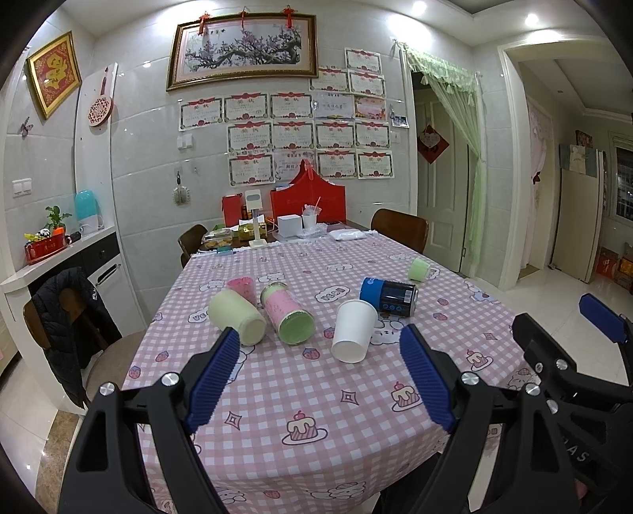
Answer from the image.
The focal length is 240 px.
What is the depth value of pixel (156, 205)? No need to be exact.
1.24m.
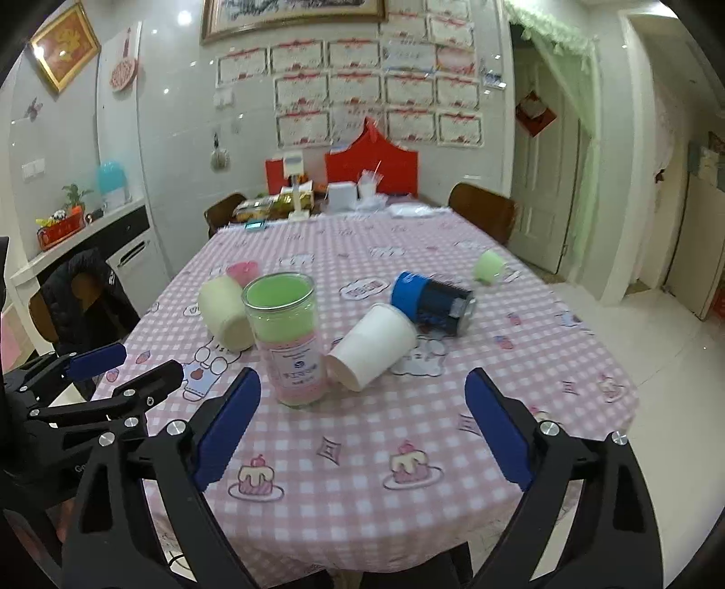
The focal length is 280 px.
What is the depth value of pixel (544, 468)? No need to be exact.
0.05m.
